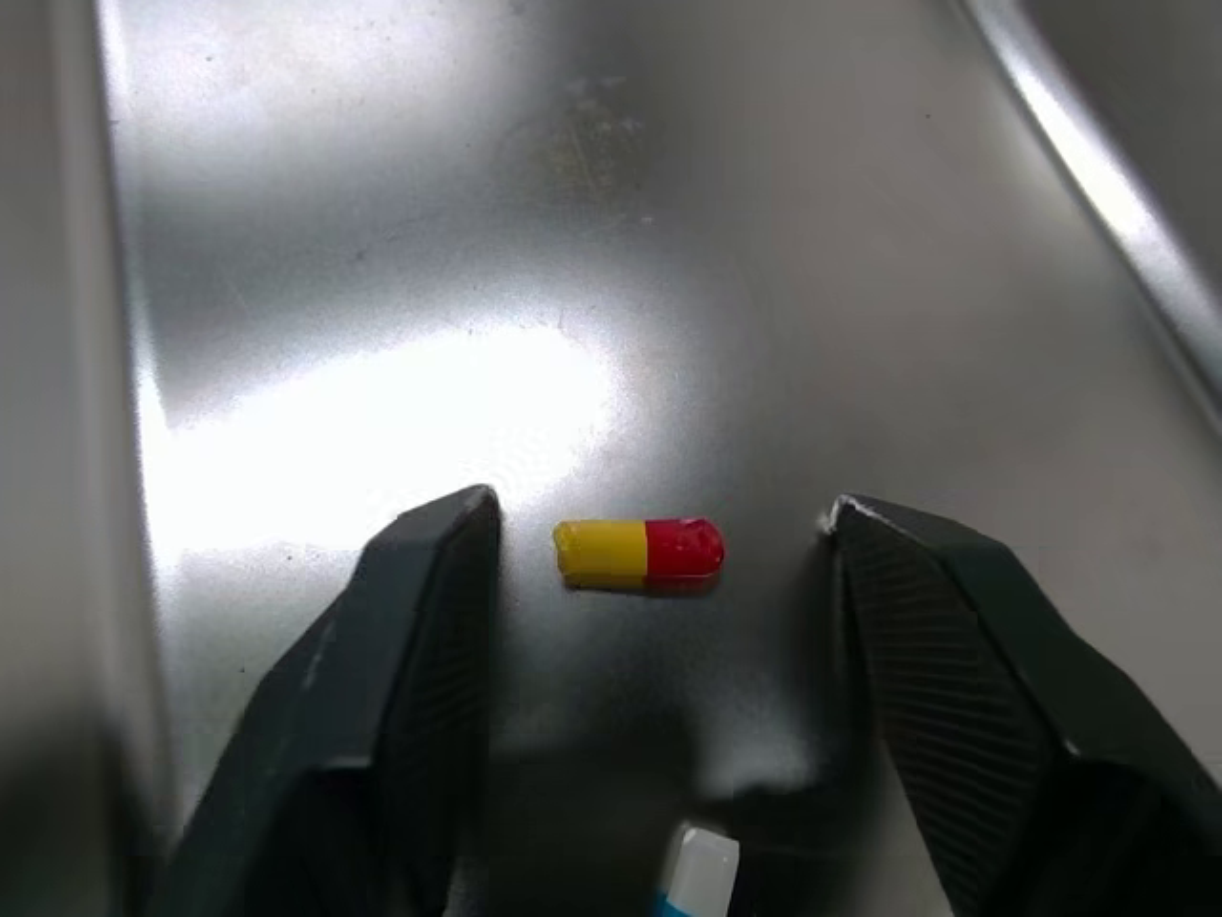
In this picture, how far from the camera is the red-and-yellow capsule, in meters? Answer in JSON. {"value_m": 0.099}
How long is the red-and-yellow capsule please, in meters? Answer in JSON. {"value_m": 0.022}
